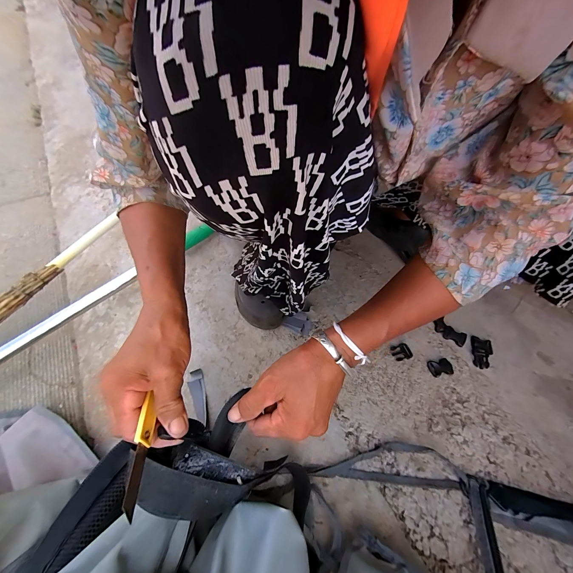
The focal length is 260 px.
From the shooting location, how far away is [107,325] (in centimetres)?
50.5

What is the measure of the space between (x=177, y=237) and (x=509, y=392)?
0.55m

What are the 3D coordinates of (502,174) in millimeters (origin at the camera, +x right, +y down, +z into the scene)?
(194, -101, 232)

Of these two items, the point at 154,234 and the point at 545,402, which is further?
the point at 545,402

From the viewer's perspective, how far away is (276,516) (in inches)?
8.90

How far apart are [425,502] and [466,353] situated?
9.30 inches

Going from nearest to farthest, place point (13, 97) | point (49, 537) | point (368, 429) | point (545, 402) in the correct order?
point (49, 537), point (368, 429), point (545, 402), point (13, 97)

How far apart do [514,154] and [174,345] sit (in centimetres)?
33.2

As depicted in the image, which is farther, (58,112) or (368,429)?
(58,112)

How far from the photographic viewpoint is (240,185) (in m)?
0.13

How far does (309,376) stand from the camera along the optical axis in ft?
0.75

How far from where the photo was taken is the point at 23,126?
910mm

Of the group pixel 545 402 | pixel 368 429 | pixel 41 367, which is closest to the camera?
pixel 368 429

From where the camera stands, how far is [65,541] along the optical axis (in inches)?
8.51

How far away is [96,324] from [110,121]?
17.92 inches

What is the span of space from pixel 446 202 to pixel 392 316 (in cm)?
14.4

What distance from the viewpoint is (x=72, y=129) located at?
33.33 inches

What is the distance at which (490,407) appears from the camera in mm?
402

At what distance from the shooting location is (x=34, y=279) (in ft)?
1.57

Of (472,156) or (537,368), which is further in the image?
(537,368)

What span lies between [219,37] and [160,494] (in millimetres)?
284

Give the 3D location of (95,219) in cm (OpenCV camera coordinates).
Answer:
(-47.4, -16.5, 64.2)

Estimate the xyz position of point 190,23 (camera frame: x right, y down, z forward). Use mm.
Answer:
(-32, -89, 87)
